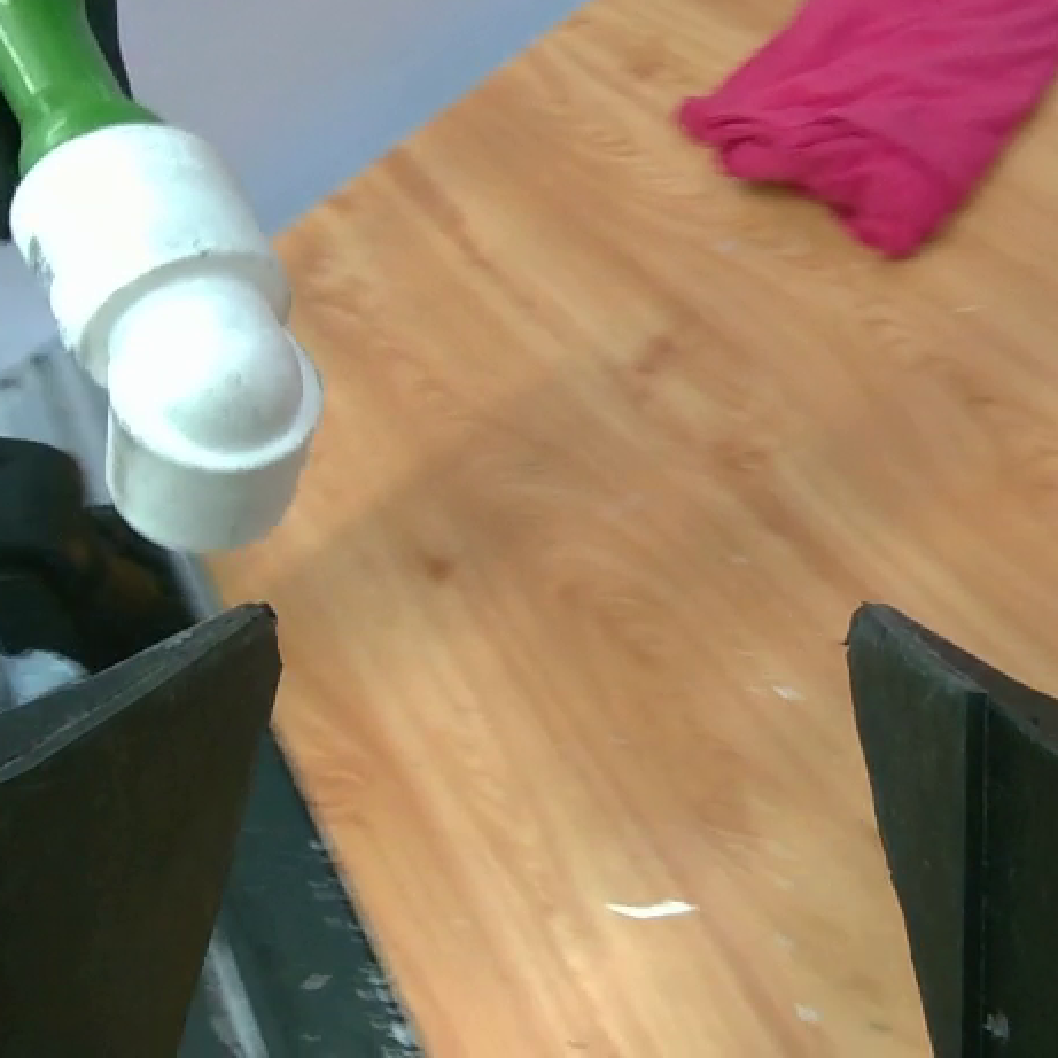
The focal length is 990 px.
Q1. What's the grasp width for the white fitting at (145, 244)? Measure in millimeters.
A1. about 33 mm

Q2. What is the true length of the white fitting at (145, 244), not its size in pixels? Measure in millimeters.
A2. about 70 mm

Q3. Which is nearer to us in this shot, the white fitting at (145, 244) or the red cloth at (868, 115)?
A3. the white fitting

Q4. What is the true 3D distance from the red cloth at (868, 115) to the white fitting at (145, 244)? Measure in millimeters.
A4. about 457 mm

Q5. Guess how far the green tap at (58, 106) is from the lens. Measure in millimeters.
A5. about 165 mm

